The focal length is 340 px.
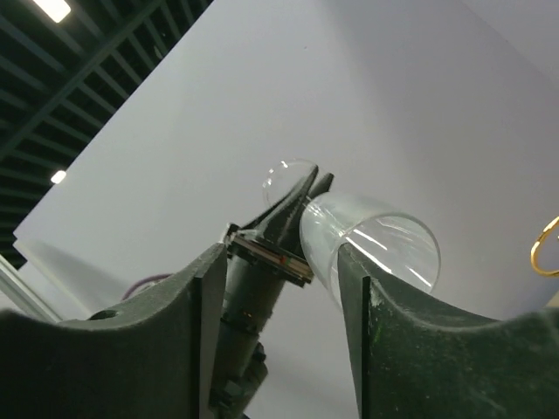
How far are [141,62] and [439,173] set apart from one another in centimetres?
236.0

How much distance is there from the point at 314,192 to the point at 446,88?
1.854 feet

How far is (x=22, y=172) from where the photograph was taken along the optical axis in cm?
224.9

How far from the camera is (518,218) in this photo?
69.3cm

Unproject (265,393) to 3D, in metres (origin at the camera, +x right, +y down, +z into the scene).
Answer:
(-0.041, 0.358, 0.682)

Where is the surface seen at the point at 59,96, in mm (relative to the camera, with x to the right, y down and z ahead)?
(-1316, -687, 1977)

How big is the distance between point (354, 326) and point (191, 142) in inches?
26.77

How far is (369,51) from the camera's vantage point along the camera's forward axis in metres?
0.718

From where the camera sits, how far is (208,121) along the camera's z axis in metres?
0.731

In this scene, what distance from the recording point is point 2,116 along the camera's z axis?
1.956 m

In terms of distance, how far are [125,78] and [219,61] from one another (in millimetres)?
2020

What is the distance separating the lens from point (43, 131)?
7.038ft

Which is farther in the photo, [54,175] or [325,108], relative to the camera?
[54,175]

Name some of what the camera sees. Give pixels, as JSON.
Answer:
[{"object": "bowl", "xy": [376, 249]}]

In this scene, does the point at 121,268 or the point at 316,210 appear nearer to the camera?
the point at 316,210

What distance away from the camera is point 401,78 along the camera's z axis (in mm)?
712

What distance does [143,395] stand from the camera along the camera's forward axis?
6.9 centimetres

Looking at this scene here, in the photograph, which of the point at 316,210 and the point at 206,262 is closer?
the point at 206,262
